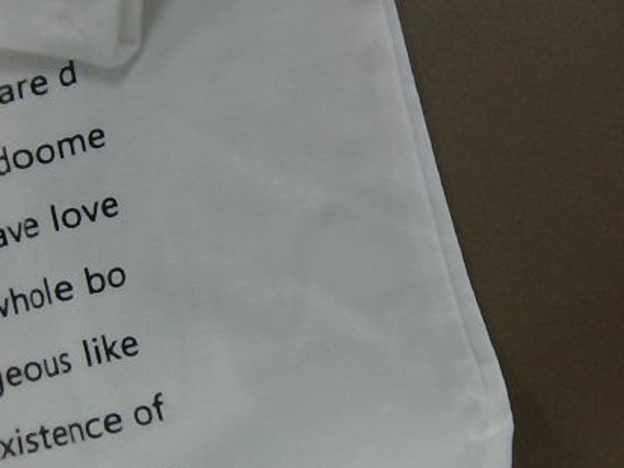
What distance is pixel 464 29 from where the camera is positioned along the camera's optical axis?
215 millimetres

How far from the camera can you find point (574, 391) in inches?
7.98

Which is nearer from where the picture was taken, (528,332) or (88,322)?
(528,332)

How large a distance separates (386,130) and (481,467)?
4.17 inches

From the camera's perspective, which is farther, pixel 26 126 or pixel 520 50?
pixel 26 126

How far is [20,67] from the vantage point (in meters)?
0.24

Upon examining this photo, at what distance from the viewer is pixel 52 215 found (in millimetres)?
236

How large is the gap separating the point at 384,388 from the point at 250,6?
128 millimetres

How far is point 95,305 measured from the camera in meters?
0.23

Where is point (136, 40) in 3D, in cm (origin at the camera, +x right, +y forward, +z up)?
(-5.6, 23.3, 6.2)

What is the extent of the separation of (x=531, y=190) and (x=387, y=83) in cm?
5.5

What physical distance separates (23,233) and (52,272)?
0.64 inches

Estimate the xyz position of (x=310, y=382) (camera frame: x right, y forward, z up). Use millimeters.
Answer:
(0, 217, -47)

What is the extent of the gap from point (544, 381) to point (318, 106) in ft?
0.36

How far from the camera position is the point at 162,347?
226 millimetres

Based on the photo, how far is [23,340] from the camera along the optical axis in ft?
0.77

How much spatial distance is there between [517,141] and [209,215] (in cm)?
9.9

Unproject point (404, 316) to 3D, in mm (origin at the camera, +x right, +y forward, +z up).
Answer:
(28, 213, -25)

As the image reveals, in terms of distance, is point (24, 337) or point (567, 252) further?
point (24, 337)

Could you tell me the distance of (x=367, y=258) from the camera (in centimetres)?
21.6

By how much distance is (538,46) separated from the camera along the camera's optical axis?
0.21 metres
